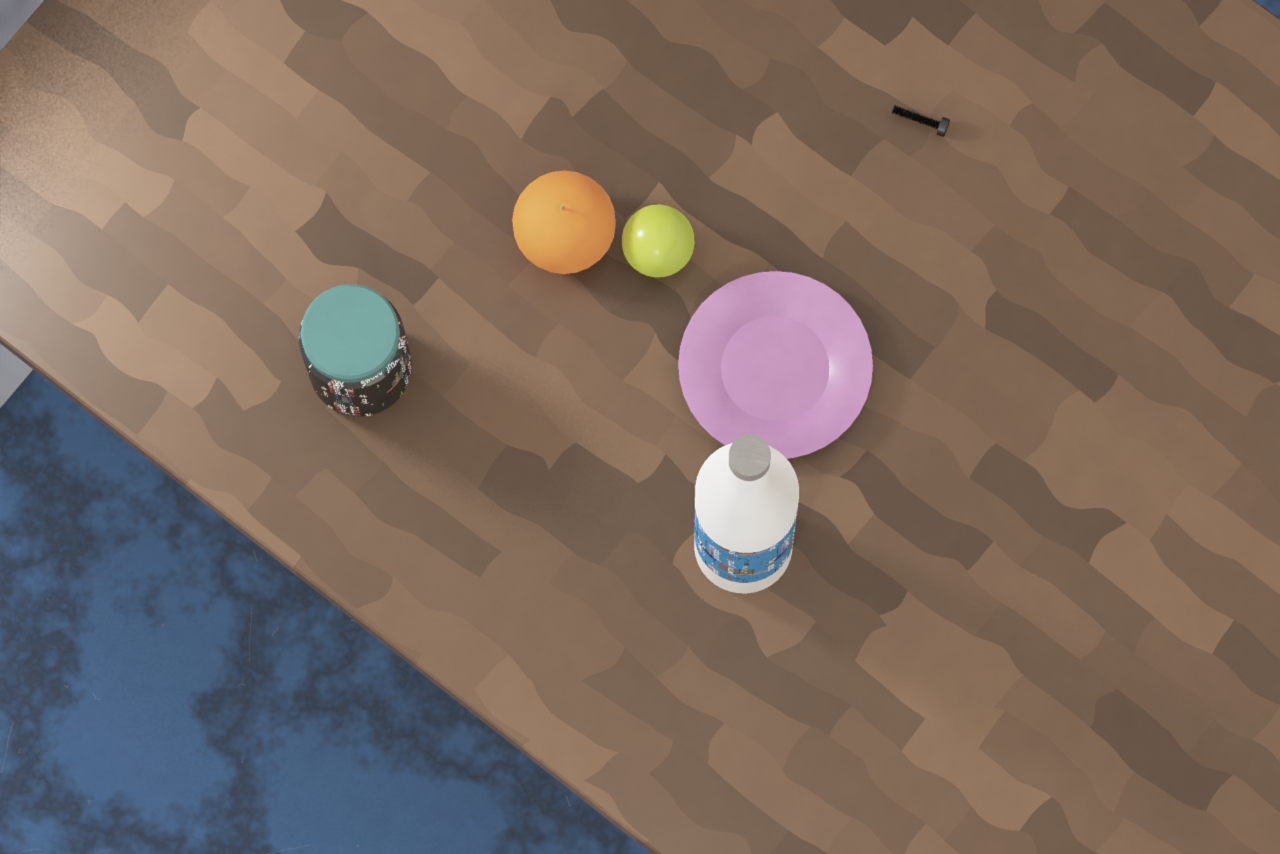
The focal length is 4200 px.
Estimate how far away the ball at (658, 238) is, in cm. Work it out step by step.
Actual size ≈ 5.5 cm
Opposite edges: (658, 205), (658, 276)
Apparent size = 276 - 205 = 71 px
Distance = focal length · actual size / apparent size = 4200 · 5.5 / 71 = 325.4 cm
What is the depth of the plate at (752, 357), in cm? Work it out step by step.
Actual size ≈ 15.0 cm
Opposite edges: (681, 342), (870, 382)
Apparent size = √((870 - 681)² + (382 - 342)²) = 193 px
Distance = focal length · actual size / apparent size = 4200 · 15.0 / 193 = 326.4 cm
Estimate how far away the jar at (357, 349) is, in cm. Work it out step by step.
Actual size ≈ 7.8 cm
Opposite edges: (306, 366), (404, 334)
Apparent size = √((404 - 306)² + (366 - 334)²) = 103 px
Distance = focal length · actual size / apparent size = 4200 · 7.8 / 103 = 318.1 cm
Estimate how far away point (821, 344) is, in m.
3.279
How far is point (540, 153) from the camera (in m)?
3.322
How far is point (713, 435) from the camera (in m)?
3.251
